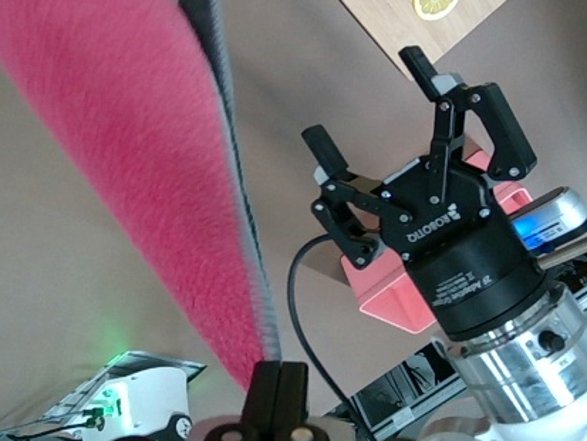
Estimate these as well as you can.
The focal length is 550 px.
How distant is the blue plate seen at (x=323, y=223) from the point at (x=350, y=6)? I'd need a view that shows the blue plate, and this one doesn't.
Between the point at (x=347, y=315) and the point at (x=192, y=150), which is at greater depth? the point at (x=347, y=315)
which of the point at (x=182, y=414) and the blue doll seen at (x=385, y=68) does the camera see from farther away I don't see any blue doll in this image.
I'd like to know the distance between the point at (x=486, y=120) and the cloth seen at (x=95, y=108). around 25 centimetres
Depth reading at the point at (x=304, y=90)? around 64 centimetres
